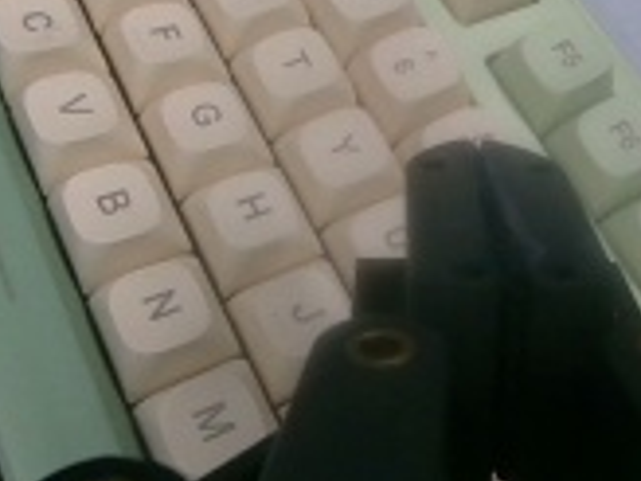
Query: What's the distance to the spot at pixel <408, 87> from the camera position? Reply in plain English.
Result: Close to 14.8 cm.
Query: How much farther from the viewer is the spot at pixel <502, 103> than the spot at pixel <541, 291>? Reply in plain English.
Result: Something like 7.8 cm.
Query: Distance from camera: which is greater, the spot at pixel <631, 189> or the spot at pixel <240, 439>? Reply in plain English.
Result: My answer is the spot at pixel <631, 189>.
